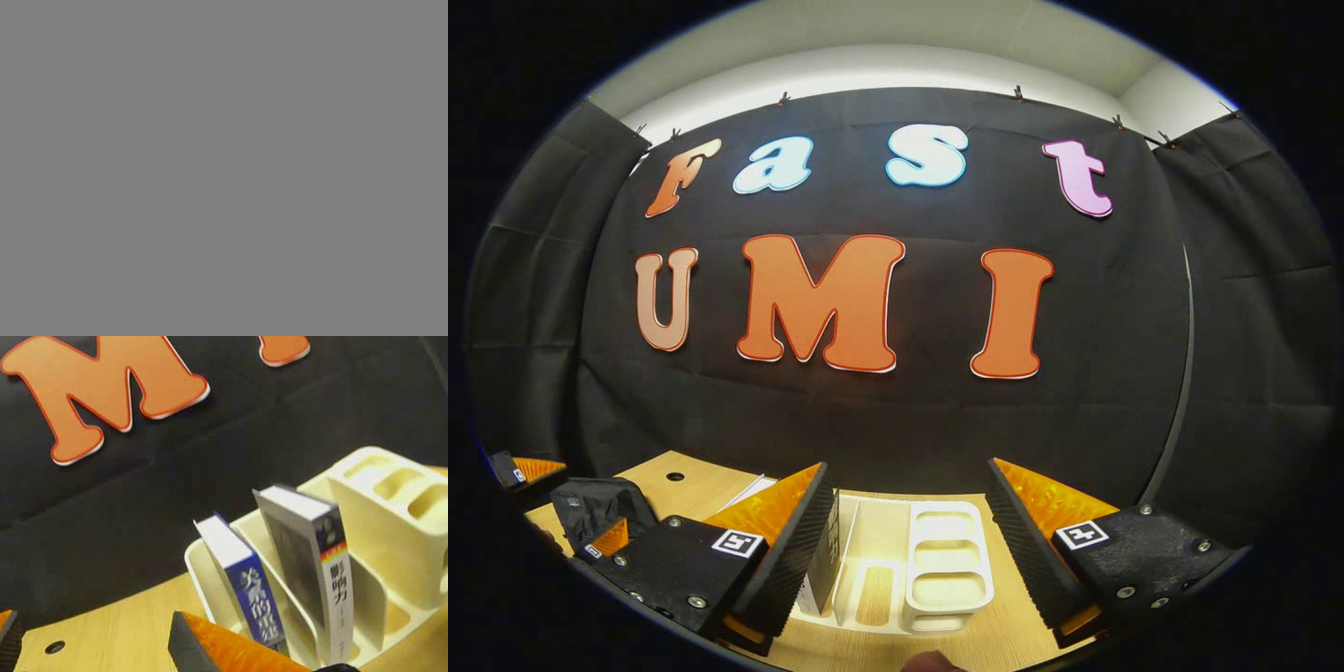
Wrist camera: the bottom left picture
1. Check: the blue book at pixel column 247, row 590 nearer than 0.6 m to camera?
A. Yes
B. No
A. Yes
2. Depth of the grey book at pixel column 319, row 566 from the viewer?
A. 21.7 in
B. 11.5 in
B. 11.5 in
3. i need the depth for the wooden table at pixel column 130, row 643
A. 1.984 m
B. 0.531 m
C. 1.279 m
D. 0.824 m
B. 0.531 m
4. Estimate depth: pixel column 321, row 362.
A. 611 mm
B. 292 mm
A. 611 mm
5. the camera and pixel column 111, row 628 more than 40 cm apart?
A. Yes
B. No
A. Yes
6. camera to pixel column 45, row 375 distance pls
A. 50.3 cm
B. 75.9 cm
A. 50.3 cm
